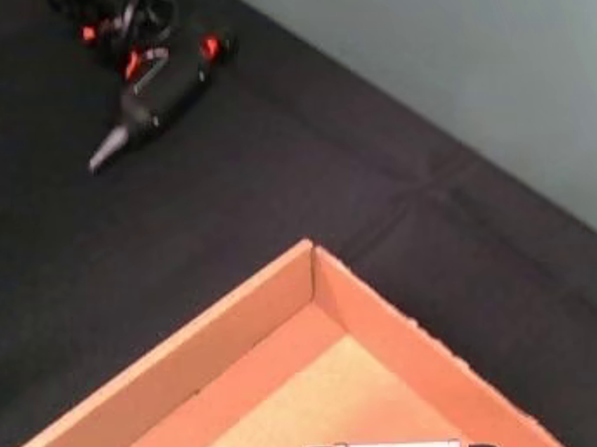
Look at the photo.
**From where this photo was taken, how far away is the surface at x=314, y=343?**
12.0 inches.

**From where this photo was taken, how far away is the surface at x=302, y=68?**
16.7 inches.

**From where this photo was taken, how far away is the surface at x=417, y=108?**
32.2 inches.

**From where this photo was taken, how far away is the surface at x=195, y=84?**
15.6 inches.

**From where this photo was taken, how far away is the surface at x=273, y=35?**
17.5 inches.

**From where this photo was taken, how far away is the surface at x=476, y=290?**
12.7 inches.

